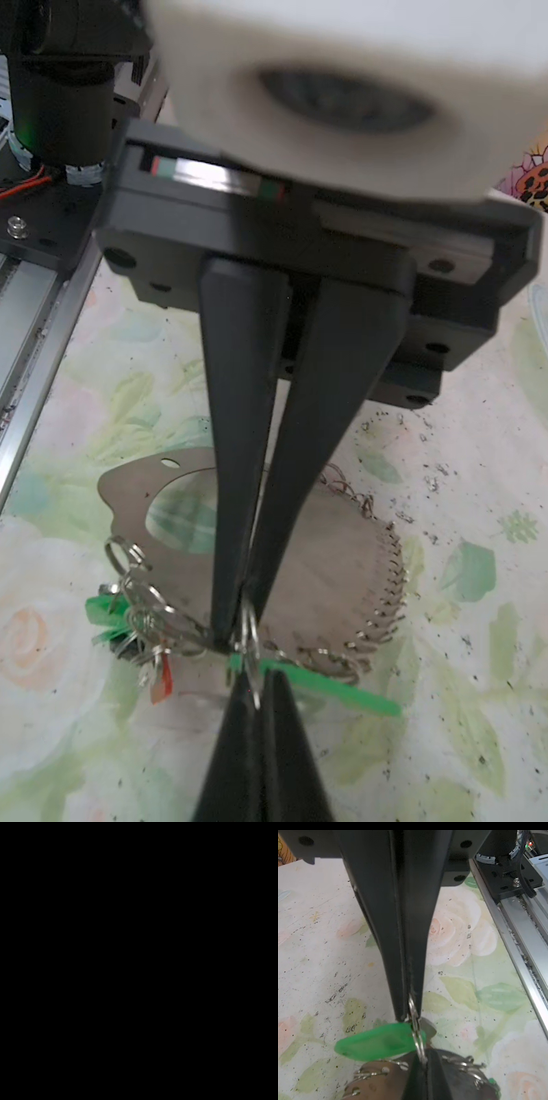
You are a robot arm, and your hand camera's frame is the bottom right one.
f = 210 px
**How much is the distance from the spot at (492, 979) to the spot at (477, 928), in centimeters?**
Around 7.3 centimeters, point to point.

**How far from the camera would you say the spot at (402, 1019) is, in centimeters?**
8.7 centimeters or so.

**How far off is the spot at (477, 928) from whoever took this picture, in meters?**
0.271 meters or so.

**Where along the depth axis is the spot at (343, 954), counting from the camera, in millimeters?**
Looks like 315 millimeters.

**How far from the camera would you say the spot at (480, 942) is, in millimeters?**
It's about 259 millimeters away.

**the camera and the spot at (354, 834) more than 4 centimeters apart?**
yes

